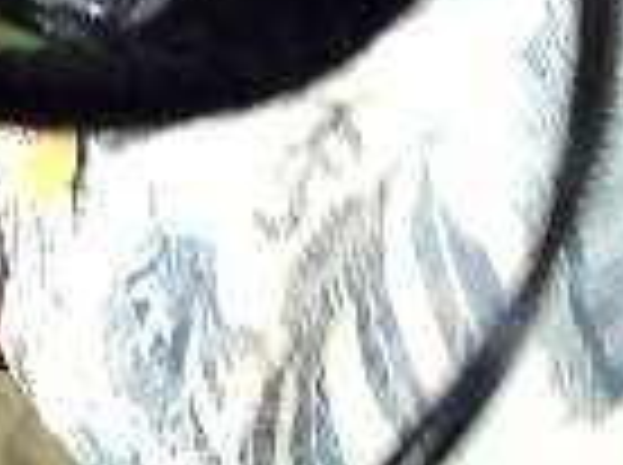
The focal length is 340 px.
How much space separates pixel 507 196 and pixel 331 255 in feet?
0.129

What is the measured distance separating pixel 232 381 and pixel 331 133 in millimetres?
73

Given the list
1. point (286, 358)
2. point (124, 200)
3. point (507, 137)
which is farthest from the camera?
point (124, 200)

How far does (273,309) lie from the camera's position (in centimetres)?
8.9

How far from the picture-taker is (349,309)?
7.9cm

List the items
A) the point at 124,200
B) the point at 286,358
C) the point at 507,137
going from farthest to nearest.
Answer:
the point at 124,200 > the point at 286,358 > the point at 507,137

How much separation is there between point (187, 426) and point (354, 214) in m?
0.088

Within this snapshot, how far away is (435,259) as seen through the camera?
69 millimetres

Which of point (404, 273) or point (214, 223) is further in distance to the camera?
point (214, 223)

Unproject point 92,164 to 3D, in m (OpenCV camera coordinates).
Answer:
(-0.102, -0.026, 0.138)

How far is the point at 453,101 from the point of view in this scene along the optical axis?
2.59 inches

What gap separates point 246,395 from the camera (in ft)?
0.305

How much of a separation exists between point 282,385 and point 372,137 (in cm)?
6.5

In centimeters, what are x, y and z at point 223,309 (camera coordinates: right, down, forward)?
(-2.4, 2.2, 9.6)

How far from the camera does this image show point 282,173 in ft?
0.286

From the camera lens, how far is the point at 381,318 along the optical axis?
75 mm

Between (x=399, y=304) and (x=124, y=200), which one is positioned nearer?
(x=399, y=304)

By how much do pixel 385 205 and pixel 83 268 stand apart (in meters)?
0.136

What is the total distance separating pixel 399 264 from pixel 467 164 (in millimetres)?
24

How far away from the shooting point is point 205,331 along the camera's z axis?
10.0 cm

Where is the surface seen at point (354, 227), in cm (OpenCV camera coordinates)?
(1.0, -0.1, 7.8)

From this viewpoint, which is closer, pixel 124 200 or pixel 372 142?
pixel 372 142

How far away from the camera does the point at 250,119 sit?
92 mm
